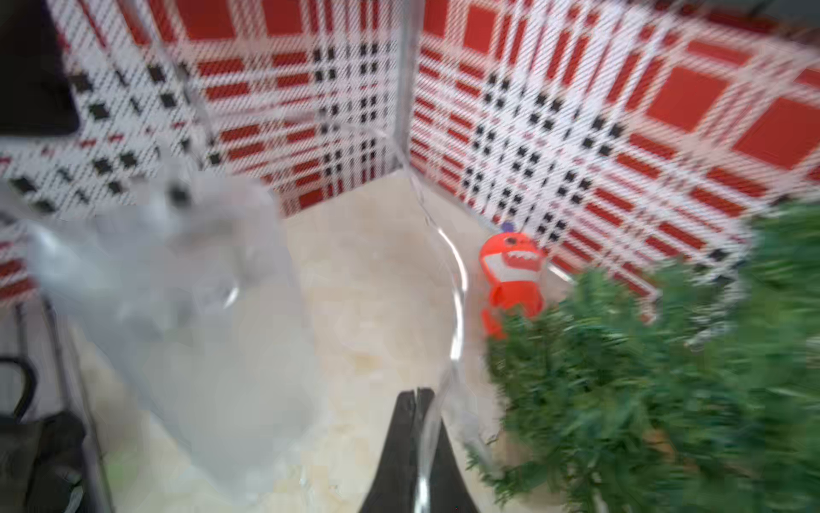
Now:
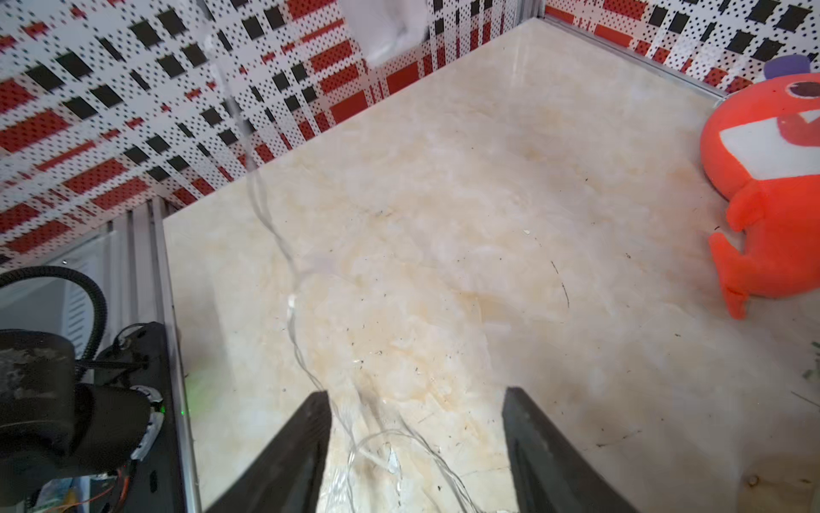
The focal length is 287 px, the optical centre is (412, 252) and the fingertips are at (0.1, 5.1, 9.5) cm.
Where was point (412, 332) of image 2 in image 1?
[317, 387]
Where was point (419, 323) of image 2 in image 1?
[322, 379]
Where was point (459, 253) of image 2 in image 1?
[351, 327]
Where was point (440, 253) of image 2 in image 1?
[338, 328]
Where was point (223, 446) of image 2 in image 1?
[147, 508]
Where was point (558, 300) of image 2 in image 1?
[411, 353]
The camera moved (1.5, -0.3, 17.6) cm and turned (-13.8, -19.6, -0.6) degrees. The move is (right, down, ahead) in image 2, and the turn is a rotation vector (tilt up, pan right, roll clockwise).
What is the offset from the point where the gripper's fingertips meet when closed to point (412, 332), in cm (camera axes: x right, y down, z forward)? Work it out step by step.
Match in image 1: (317, 387)
Lens distortion: small, but non-square pixels can throw off triangulation
Estimated depth: about 28.7 cm
Right of the camera: about 0.0 cm
Down from the camera: about 7.5 cm
From the fingertips = (right, down, depth) - fingertips = (0.0, 7.5, 28.7) - (0.1, 5.1, 9.5) = (-0.1, 2.4, 19.2) cm
Between the fingers? no
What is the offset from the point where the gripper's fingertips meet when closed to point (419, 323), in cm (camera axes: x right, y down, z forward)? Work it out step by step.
Match in image 1: (322, 379)
Lens distortion: small, but non-square pixels can throw off triangulation
Estimated depth: about 29.1 cm
Right of the camera: about 0.7 cm
Down from the camera: about 6.7 cm
From the fingertips = (right, down, depth) - fingertips = (0.7, 6.7, 29.1) - (0.1, 5.1, 9.5) = (0.6, 1.6, 19.6) cm
Between the fingers? no
